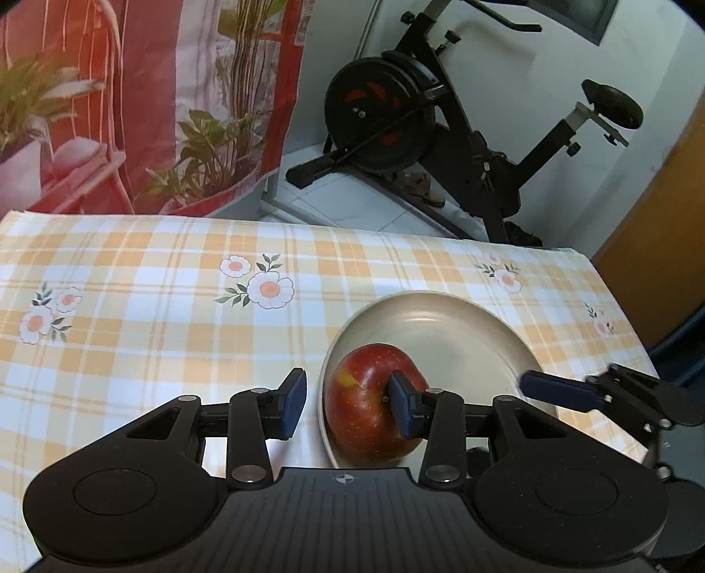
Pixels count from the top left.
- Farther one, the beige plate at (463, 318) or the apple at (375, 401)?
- the beige plate
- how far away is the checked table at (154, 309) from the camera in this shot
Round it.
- 0.23 meters
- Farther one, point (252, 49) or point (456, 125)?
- point (456, 125)
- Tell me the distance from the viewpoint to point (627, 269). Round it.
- 0.58 meters
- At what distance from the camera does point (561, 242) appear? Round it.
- 1.17 meters
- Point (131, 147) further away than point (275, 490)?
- yep
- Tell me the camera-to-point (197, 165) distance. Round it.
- 0.60 meters
